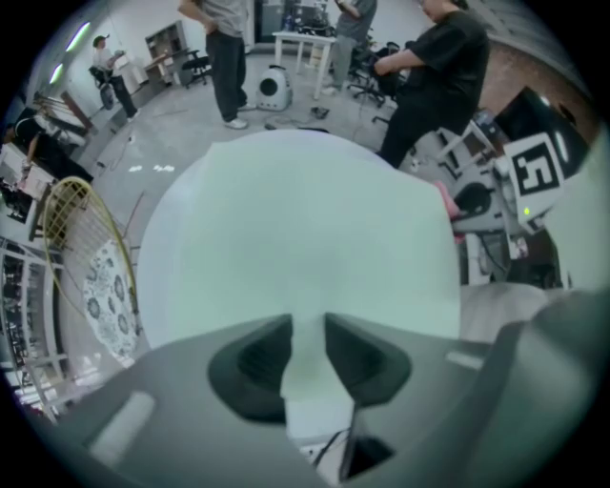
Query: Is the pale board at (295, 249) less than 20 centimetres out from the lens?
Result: Yes
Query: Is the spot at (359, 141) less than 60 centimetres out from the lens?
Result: No
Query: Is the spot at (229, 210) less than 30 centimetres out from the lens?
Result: Yes
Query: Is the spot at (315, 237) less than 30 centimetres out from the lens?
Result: Yes
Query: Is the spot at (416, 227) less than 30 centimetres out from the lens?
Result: Yes
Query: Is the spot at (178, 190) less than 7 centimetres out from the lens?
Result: No
